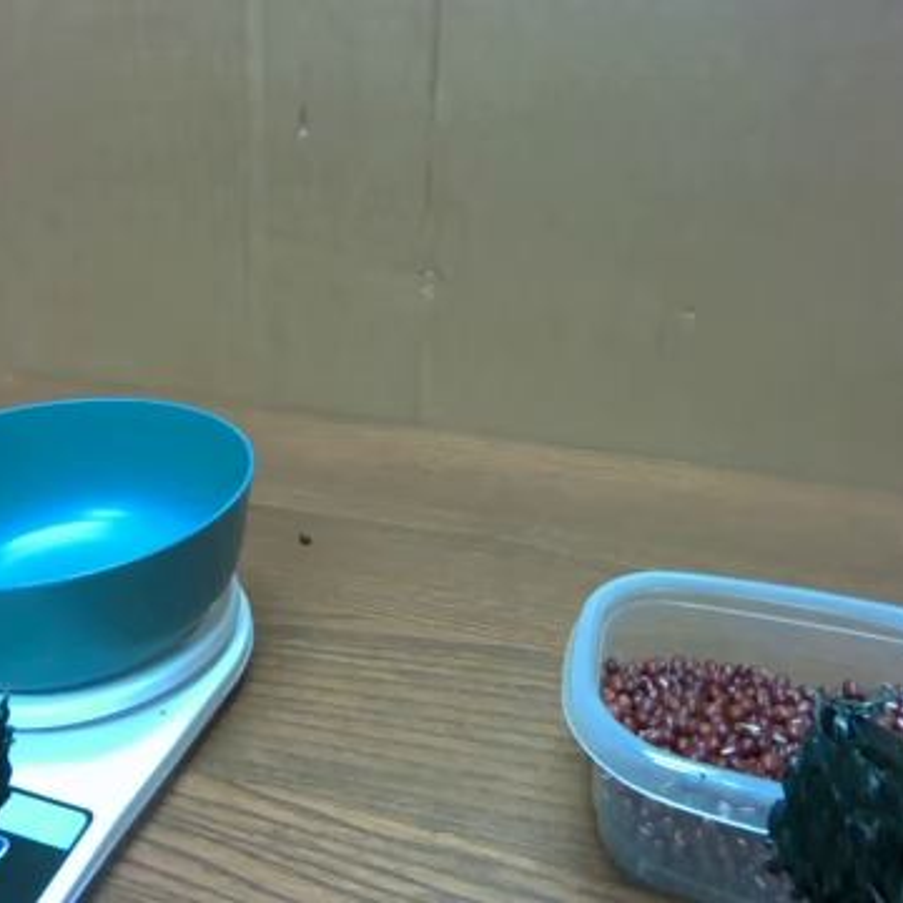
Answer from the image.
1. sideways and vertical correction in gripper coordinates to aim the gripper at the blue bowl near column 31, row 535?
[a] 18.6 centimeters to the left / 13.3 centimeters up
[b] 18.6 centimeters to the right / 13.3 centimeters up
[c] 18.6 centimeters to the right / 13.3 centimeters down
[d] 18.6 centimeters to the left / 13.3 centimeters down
[d] 18.6 centimeters to the left / 13.3 centimeters down
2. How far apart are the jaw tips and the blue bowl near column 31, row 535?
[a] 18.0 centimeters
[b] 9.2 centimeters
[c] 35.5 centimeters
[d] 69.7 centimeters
[c] 35.5 centimeters
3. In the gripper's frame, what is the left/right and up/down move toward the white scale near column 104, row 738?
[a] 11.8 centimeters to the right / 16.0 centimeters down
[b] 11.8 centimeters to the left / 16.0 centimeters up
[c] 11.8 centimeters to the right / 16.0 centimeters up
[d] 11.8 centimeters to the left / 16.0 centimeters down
[d] 11.8 centimeters to the left / 16.0 centimeters down
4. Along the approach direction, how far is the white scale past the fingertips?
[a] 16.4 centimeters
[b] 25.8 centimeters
[a] 16.4 centimeters
